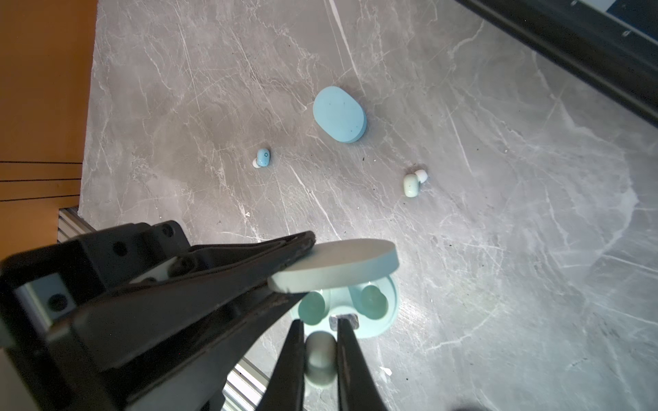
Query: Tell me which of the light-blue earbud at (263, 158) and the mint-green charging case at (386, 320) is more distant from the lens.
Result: light-blue earbud
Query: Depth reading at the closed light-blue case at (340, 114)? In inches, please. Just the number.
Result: 9.1
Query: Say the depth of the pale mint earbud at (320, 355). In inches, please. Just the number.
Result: 3.3
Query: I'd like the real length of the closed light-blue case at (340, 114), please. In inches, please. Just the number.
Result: 2.4
